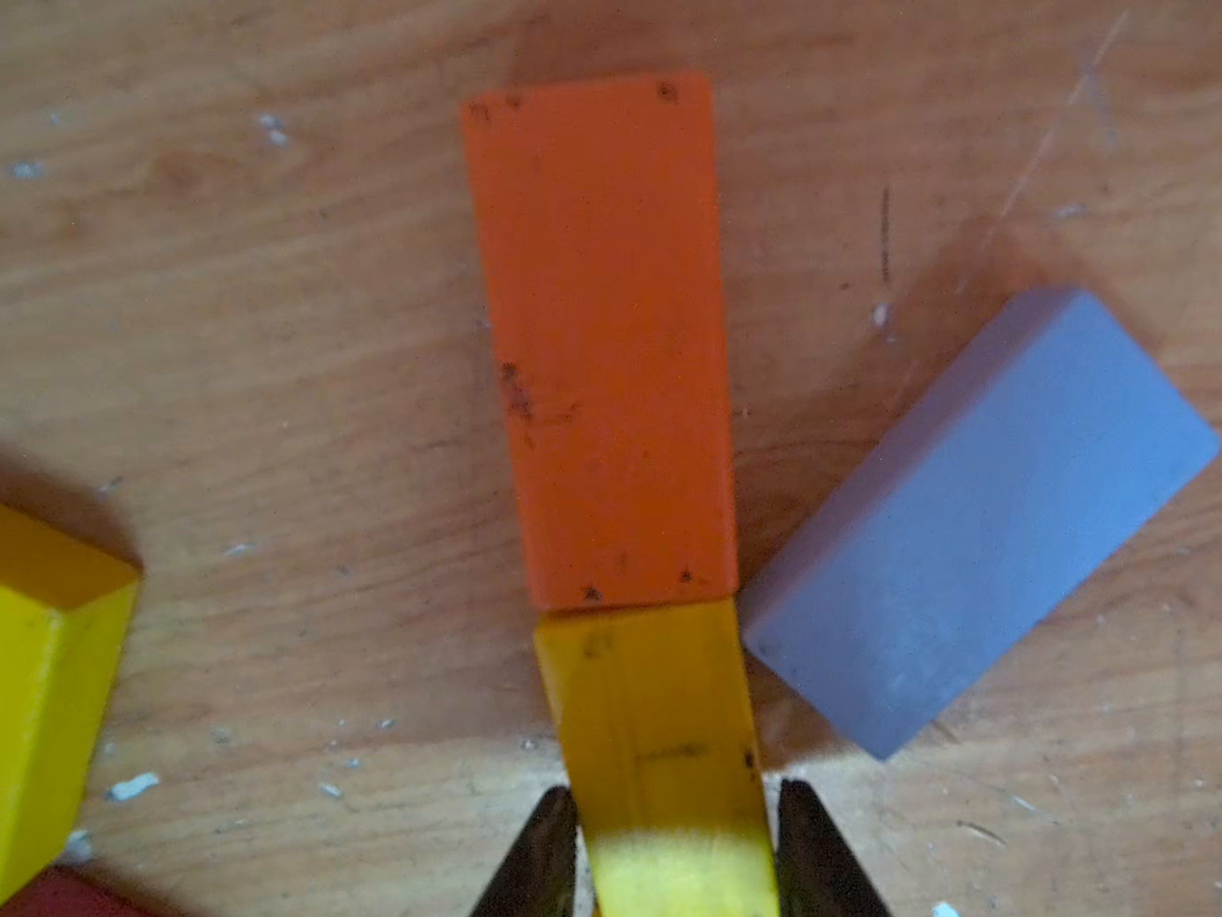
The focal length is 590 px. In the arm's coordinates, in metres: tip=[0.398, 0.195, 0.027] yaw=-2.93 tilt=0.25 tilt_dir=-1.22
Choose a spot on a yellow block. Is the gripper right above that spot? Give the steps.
Yellow block: pixel (642, 675)
Going straight down, the gripper lands at: (684, 817)
Offset right in the picture ≈ -0.007 m
Offset up in the picture ≈ 0.026 m
Picture right, in the arm's axes = (cos(yaw), sin(yaw)) = (cos(-2.93), sin(-2.93)) = (-0.978, -0.210)
Picture up, in the arm's axes = (-sin(yaw), cos(yaw)) = (0.210, -0.978)
Move = offset right * picture right + offset up * picture up = -0.007 * (-0.978, -0.210) + 0.026 * (0.210, -0.978) = (0.012, -0.024) m
New position = tip + move = (0.398, 0.195) + (0.012, -0.024) = (0.410, 0.171) m
Length of the move = sqrt(0.012^2 + (-0.024)^2) = 0.027 m
Lined up (within 0.02 m)? 0.027 >= 0.02, so no
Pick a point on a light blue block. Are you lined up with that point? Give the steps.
Light blue block: pixel (1053, 440)
Going straight down, the gripper lands at: (684, 817)
Offset right in the picture ≈ 0.046 m
Offset up in the picture ≈ 0.059 m
Picture right, in the arm's axes = (cos(yaw), sin(yaw)) = (cos(-2.93), sin(-2.93)) = (-0.978, -0.210)
Picture up, in the arm's axes = (-sin(yaw), cos(yaw)) = (0.210, -0.978)
Move = offset right * picture right + offset up * picture up = 0.046 * (-0.978, -0.210) + 0.059 * (0.210, -0.978) = (-0.033, -0.067) m
New position = tip + move = (0.398, 0.195) + (-0.033, -0.067) = (0.365, 0.128) m
Length of the move = sqrt((-0.033)^2 + (-0.067)^2) = 0.075 m
Lined up (within 0.02 m)? 0.075 >= 0.02, so no
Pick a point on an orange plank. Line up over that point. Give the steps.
Orange plank: pixel (589, 157)
Going straight down, the gripper lands at: (684, 817)
Offset right in the picture ≈ -0.011 m
Offset up in the picture ≈ 0.089 m
Picture right, in the arm's axes = (cos(yaw), sin(yaw)) = (cos(-2.93), sin(-2.93)) = (-0.978, -0.210)
Picture up, in the arm's axes = (-sin(yaw), cos(yaw)) = (0.210, -0.978)
Move = offset right * picture right + offset up * picture up = -0.011 * (-0.978, -0.210) + 0.089 * (0.210, -0.978) = (0.029, -0.085) m
New position = tip + move = (0.398, 0.195) + (0.029, -0.085) = (0.427, 0.110) m
Length of the move = sqrt(0.029^2 + (-0.085)^2) = 0.090 m
Lined up before moving (within 0.02 m)? 0.090 >= 0.02, so no
